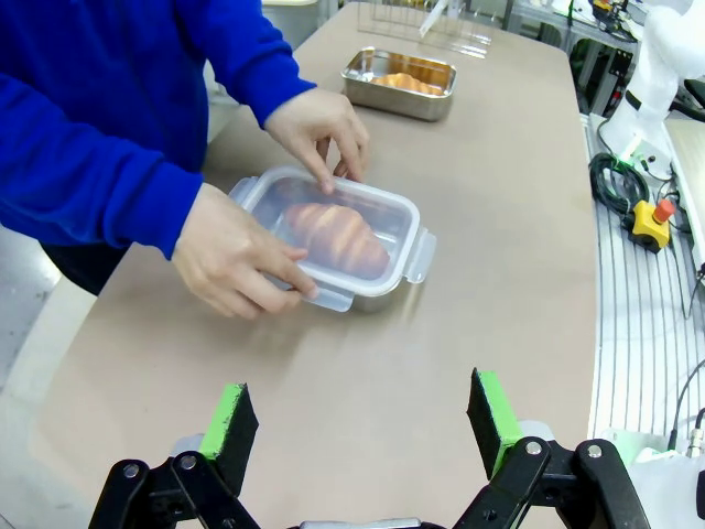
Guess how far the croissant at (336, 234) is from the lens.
43.4 centimetres from the camera.

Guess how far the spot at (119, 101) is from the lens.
39.0 centimetres from the camera.

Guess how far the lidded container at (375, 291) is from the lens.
38.4 centimetres from the camera.

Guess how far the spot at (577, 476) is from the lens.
8.4 centimetres from the camera.

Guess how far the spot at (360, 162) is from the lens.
44.9 centimetres from the camera.

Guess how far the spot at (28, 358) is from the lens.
127.8 centimetres from the camera.

